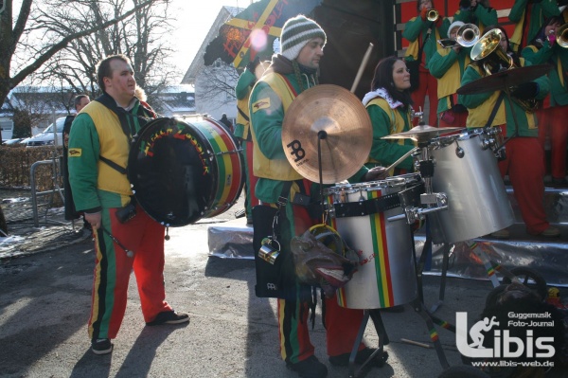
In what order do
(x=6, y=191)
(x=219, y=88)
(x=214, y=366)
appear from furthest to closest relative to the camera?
(x=219, y=88)
(x=6, y=191)
(x=214, y=366)

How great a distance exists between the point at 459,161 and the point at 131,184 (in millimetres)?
2234

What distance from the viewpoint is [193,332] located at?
4.20 metres

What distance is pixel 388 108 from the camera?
4062 millimetres

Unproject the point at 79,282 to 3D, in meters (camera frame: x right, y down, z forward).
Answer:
(-2.10, 0.96, 5.65)

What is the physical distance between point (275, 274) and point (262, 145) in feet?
2.46

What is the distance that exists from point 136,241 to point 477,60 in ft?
9.97

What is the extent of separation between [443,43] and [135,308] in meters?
3.99

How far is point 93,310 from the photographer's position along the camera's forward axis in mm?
3867

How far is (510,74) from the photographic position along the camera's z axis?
3.38 metres

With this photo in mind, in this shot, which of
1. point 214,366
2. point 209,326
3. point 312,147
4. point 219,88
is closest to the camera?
point 312,147

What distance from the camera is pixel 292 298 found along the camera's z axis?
3.23m

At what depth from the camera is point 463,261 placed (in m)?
5.00

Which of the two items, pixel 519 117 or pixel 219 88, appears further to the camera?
pixel 219 88

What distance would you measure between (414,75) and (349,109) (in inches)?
186

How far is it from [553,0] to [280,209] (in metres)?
5.27

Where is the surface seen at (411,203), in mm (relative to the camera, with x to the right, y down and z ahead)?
(672, 75, 2916)

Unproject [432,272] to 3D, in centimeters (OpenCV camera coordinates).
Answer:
(138, 78, 514)

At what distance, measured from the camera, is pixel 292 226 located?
3.25 meters

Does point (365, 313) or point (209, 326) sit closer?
point (365, 313)

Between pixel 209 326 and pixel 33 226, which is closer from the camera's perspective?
pixel 209 326

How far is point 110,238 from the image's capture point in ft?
12.7

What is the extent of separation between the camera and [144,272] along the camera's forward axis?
4.32 meters
